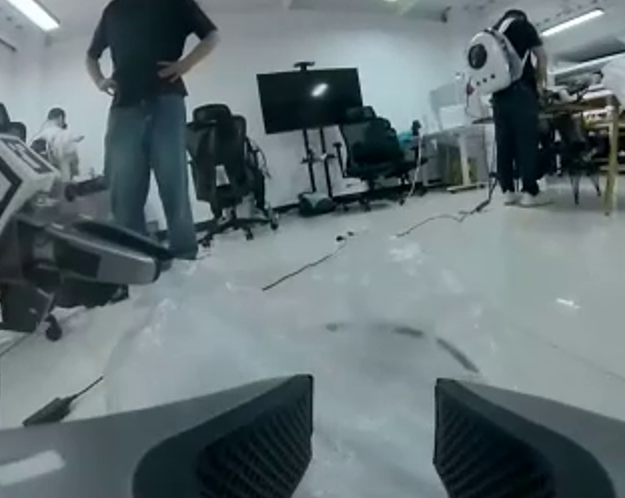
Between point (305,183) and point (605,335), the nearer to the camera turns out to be point (605,335).
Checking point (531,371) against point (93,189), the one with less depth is point (531,371).
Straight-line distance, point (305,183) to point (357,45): 7.0 feet.
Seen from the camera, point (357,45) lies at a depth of 12.2 feet.
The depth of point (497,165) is 6.6 feet.
